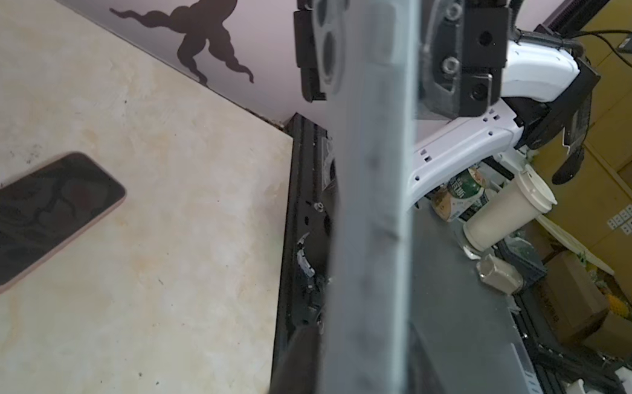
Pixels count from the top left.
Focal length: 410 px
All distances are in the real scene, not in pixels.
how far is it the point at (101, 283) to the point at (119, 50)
Approximately 0.348 m.
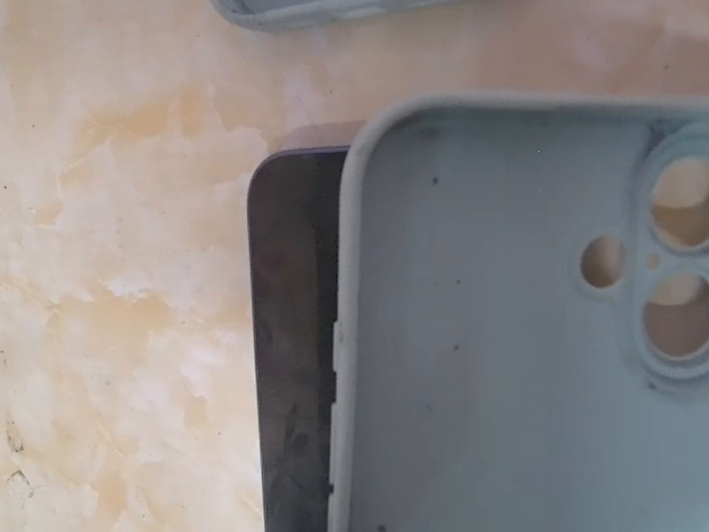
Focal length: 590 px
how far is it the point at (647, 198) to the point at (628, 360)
Approximately 0.025 m.
